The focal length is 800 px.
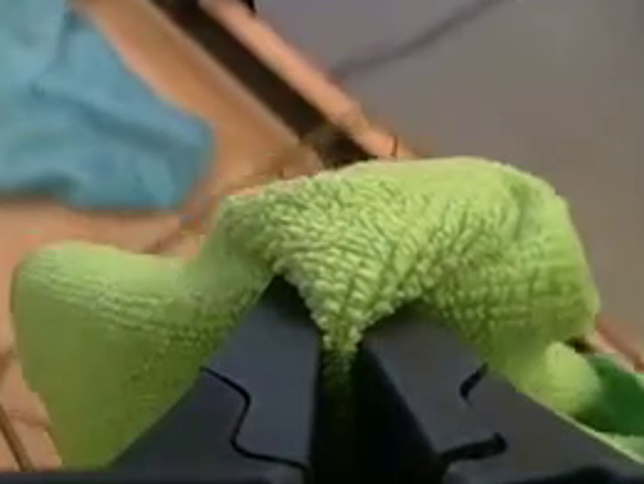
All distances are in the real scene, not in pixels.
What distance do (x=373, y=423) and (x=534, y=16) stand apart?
1.760 meters

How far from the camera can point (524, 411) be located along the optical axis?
7.0 centimetres

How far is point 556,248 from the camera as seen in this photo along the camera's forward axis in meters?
0.108

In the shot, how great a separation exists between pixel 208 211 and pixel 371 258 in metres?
0.433

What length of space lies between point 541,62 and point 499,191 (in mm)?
1639

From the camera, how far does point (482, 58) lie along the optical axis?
5.472ft

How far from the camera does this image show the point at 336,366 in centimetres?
9.0

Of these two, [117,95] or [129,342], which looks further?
[117,95]

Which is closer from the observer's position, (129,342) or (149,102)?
(129,342)

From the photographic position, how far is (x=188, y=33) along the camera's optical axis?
592 millimetres

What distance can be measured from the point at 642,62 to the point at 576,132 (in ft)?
0.737

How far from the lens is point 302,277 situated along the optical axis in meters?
0.090

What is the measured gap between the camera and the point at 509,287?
10.3 cm

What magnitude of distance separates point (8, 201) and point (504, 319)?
0.491 m

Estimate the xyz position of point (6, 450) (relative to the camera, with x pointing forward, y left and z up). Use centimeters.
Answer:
(45.2, 17.9, -11.8)

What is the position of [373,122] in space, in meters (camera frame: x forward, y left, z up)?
(0.530, -0.033, 0.080)

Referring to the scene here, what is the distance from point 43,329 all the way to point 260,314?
0.049m

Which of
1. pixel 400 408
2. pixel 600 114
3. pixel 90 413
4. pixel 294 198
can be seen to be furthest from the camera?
pixel 600 114

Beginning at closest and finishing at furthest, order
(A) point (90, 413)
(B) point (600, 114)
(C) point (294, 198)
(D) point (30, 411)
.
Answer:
(C) point (294, 198), (A) point (90, 413), (D) point (30, 411), (B) point (600, 114)

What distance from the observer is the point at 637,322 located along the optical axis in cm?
137.8

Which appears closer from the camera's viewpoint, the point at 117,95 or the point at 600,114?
the point at 117,95

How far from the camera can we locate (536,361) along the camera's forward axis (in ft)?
0.366

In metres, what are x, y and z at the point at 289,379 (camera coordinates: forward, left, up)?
(0.074, 0.003, -0.012)
